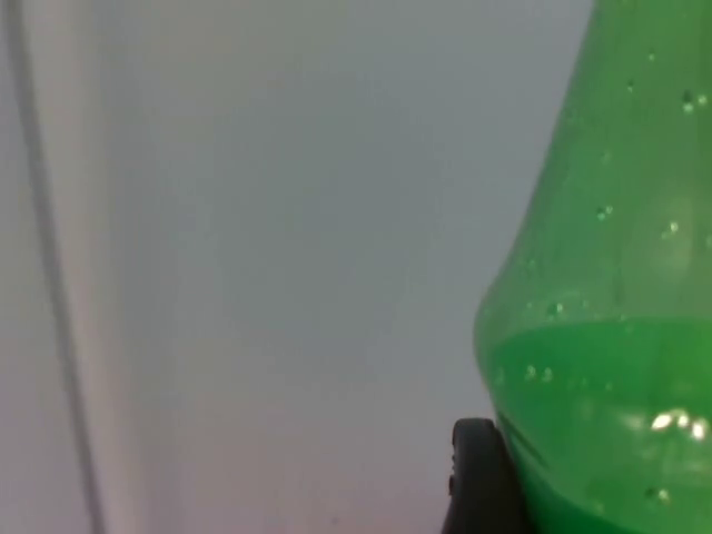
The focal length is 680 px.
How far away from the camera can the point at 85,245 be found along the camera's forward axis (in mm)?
239

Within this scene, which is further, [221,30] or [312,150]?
[312,150]

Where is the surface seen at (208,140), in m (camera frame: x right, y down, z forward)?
(-0.059, -0.054, 0.266)

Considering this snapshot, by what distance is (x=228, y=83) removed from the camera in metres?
0.268

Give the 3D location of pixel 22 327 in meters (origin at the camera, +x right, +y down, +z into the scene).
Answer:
(-0.111, 0.016, 0.227)

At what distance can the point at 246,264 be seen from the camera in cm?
28.7

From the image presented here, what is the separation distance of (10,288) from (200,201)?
0.075 m

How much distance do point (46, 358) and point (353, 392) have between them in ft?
0.491

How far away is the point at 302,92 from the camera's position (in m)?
0.292

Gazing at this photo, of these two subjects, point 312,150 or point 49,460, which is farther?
point 312,150

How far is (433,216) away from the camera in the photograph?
0.330 meters

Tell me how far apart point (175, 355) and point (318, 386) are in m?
0.079

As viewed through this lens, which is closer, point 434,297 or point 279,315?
point 279,315

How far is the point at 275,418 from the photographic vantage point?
307 mm

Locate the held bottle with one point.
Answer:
(606, 335)

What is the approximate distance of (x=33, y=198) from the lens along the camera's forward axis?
22.6cm

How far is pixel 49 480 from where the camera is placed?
240 millimetres

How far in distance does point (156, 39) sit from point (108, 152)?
0.045 meters
